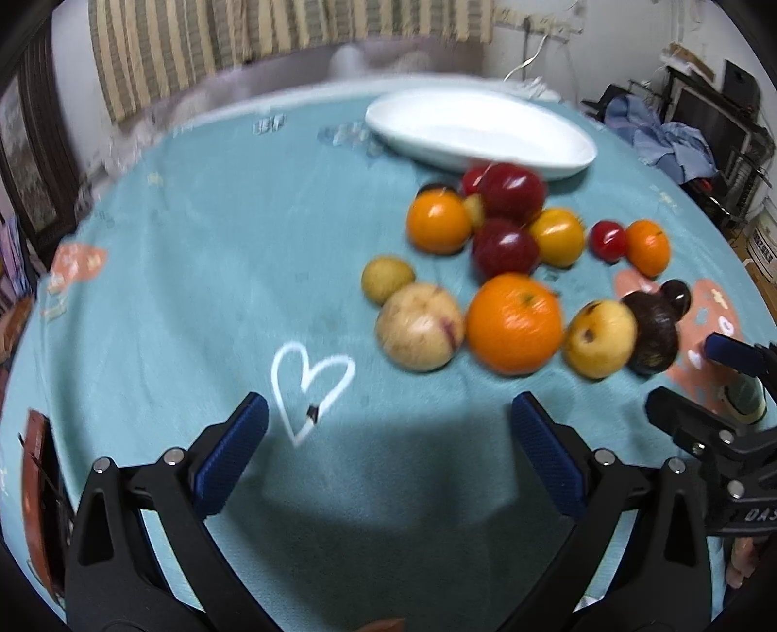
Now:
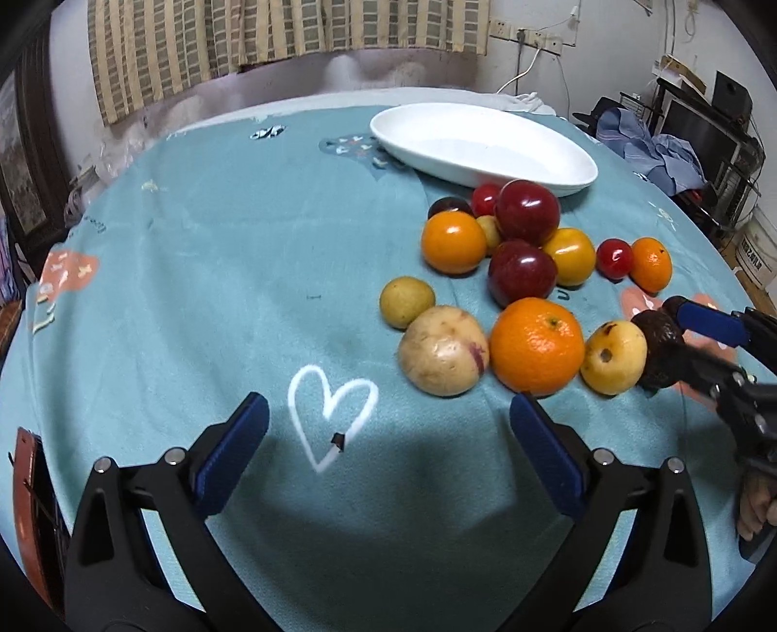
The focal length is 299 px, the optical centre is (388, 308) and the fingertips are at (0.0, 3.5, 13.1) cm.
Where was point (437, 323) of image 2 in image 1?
[409, 297]
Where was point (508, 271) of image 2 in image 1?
[488, 249]
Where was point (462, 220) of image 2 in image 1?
[445, 202]
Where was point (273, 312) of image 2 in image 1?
[263, 294]
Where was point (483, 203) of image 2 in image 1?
[471, 186]
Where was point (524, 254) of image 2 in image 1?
[504, 232]
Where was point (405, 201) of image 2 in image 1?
[396, 186]
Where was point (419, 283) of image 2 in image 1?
[399, 261]
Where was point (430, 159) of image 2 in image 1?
[421, 145]
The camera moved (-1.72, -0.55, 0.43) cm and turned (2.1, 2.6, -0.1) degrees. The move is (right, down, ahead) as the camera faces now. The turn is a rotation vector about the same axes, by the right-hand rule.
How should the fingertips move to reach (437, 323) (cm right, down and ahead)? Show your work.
In image 1: (409, 297)
Lens distortion: small
Without the rotation = (409, 297) rotated by (-2.1, -2.6, 0.1) degrees = (395, 308)
Disparity in x = 395 − 437 = -42 px
Pixels from centre = 395 − 388 = 7 px
Depth = (focal length × move right − pixels from centre × move ahead) / disparity = (299 × (-1.72) − 7 × 0.43) / (-42) = (-514.28 − 3.01) / (-42) = -517.29 / (-42) = 12.3 cm
Right of the camera = (x − centre x) × depth / focal length = (437 − 388) × 12.3 / 299 = 2.0 cm
Down from the camera = (y − centre y) × depth / focal length = (323 − 308) × 12.3 / 299 = 0.6 cm
Offset = (right, down, depth) − fingertips = (2.0, 0.6, 12.3) − (0.0, 3.5, 13.1) = (2.0, -2.9, -0.8) cm
Between the fingers? no
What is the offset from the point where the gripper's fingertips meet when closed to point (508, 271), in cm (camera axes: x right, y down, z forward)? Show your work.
In image 1: (488, 249)
Lens distortion: too large to triangulate
Estimated depth ≈ 14.4 cm
Right of the camera ≈ 6.1 cm
Down from the camera ≈ -1.9 cm
Offset = (right, down, depth) − fingertips = (6.1, -1.9, 14.4) − (0.0, 3.5, 13.1) = (6.1, -5.4, 1.3) cm
Between the fingers? no
